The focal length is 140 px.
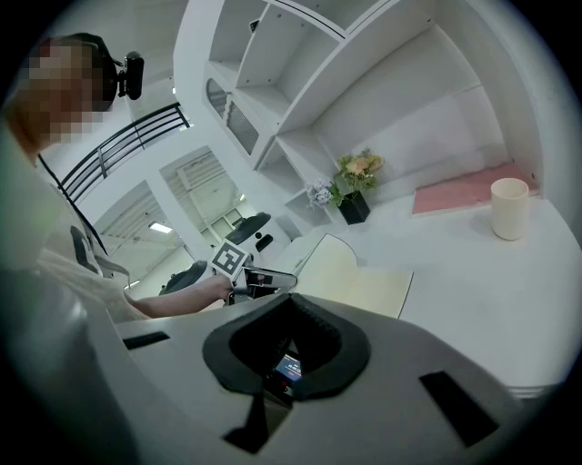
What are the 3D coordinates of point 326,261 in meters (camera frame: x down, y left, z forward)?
(0.076, -0.087, 0.328)

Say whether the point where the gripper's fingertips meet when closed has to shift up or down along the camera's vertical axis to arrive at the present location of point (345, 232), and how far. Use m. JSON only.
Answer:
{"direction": "up", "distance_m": 0.044}

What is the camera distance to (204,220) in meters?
3.44

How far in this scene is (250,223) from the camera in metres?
1.10

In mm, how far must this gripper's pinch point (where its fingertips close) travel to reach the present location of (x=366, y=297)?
247

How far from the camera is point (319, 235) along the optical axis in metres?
0.71

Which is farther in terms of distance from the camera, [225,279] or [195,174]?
[195,174]

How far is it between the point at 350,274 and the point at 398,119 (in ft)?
1.88

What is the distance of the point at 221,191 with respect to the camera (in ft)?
11.06

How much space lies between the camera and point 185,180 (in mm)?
2159

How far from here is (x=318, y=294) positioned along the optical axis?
29.8 centimetres

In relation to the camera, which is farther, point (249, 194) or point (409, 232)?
point (249, 194)

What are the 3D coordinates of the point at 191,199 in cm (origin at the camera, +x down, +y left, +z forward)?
(-76.6, 248.6, 295.5)

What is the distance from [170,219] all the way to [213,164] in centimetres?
163.6

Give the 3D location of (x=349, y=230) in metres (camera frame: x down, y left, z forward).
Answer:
(0.001, -0.255, 0.576)

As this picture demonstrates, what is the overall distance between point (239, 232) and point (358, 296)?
98.5 centimetres

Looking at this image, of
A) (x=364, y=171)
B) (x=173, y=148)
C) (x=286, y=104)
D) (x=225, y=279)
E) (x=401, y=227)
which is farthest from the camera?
(x=173, y=148)

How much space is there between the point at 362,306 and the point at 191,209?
4.05 metres

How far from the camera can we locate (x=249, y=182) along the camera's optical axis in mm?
1471

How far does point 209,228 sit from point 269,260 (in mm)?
3382

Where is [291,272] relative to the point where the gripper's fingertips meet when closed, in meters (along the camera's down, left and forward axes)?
(0.089, -0.007, 0.346)

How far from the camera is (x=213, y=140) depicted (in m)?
1.48

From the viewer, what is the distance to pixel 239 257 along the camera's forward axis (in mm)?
268

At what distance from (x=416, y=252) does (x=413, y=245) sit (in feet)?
0.10

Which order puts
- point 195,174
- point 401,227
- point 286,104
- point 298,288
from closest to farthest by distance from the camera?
1. point 298,288
2. point 401,227
3. point 286,104
4. point 195,174

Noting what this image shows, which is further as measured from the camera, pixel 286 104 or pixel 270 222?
pixel 270 222

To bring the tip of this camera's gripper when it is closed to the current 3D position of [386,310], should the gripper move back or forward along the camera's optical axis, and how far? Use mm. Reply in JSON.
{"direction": "forward", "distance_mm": 102}
